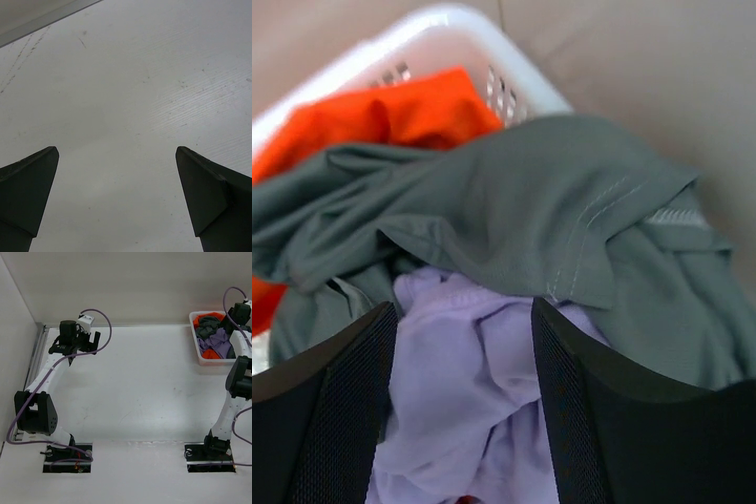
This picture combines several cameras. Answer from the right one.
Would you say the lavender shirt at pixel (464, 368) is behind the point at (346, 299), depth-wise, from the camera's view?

No.

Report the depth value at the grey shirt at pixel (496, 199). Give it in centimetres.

Around 18.7 centimetres.

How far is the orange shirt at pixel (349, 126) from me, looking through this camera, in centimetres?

Around 22.7 centimetres.

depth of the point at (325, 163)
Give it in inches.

Around 8.9 inches.

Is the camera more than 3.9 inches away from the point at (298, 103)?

Yes.

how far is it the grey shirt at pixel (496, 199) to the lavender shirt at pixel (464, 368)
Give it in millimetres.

Around 74 millimetres.

